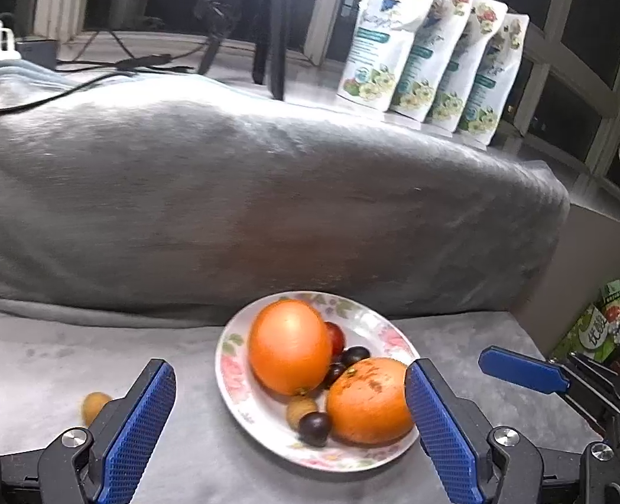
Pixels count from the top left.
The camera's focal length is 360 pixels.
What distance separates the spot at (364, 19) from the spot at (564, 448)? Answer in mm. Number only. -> 586
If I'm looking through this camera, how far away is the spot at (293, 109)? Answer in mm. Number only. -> 264
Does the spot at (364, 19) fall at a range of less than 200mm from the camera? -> no
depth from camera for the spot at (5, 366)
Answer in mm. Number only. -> 211
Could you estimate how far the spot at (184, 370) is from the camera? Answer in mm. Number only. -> 275
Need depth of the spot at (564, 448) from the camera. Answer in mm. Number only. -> 280
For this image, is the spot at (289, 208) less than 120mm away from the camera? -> no
